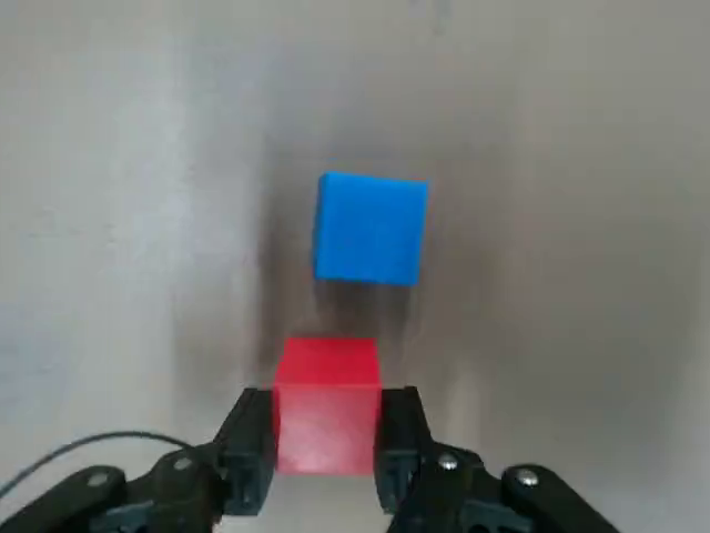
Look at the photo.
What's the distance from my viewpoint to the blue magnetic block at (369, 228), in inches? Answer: approximately 5.5in
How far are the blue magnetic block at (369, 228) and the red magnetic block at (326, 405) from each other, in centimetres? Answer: approximately 5.7cm
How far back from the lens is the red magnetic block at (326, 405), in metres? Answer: approximately 0.127m
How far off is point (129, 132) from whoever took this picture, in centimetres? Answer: approximately 15.5cm
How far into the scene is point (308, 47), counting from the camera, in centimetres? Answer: approximately 16.0cm
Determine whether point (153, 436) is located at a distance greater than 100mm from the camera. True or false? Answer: true
